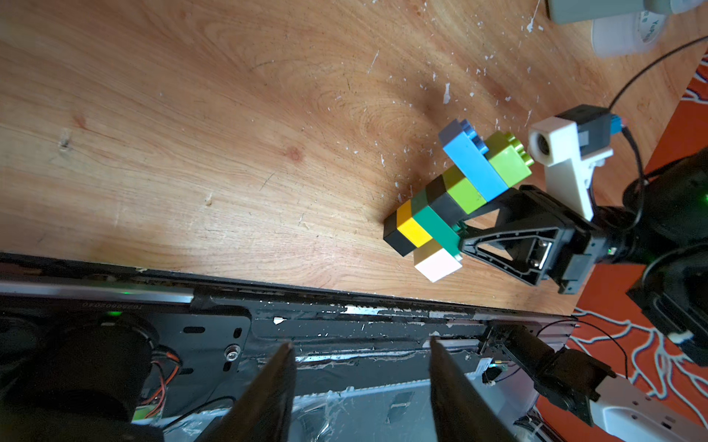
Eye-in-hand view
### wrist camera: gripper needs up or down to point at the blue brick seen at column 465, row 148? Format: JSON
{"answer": "up"}

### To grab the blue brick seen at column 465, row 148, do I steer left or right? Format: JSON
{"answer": "right"}

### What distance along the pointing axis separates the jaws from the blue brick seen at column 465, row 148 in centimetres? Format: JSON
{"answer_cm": 13}

